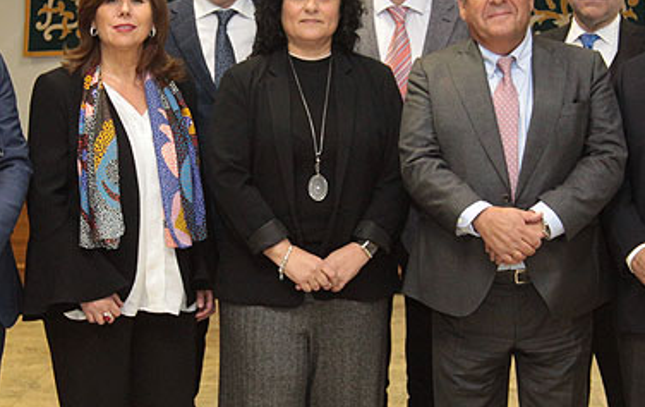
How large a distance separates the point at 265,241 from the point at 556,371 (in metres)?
0.82

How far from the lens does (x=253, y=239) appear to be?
10.9ft

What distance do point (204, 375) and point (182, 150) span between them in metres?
3.20

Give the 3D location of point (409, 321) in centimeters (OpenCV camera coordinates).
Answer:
(26, 35, 395)

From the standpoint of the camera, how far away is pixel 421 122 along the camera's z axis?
3410 mm

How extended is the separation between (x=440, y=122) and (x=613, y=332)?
0.83 meters

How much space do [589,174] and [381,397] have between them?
31.7 inches

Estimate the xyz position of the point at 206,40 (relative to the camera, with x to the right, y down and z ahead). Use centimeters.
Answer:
(-34, -47, 393)

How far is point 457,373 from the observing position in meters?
3.46

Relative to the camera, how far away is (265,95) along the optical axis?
3.41m

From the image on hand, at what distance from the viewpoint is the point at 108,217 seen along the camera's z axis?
3.27 m

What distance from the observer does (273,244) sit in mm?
3311

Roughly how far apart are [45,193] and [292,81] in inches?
26.9

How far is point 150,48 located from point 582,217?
1172mm

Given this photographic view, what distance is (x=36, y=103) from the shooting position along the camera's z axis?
3374 mm

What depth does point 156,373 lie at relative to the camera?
346 centimetres

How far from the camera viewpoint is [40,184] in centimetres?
332

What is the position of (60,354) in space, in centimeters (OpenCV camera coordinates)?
(-66, 38, 339)
